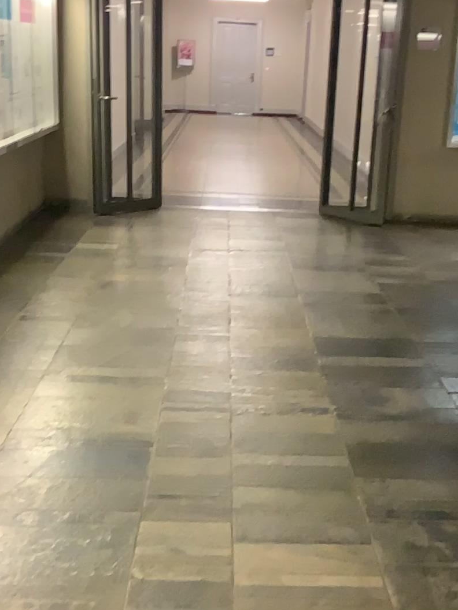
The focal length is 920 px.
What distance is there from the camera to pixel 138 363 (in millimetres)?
4603

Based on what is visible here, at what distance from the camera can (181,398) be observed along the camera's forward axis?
4.16 m

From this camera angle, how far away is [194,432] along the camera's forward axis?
12.4 ft

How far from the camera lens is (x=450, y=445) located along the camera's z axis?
12.3 ft

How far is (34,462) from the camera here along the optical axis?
136 inches

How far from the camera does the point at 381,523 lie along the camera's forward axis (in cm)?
307

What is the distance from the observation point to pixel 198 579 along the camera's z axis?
8.84 feet

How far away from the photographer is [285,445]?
368 cm
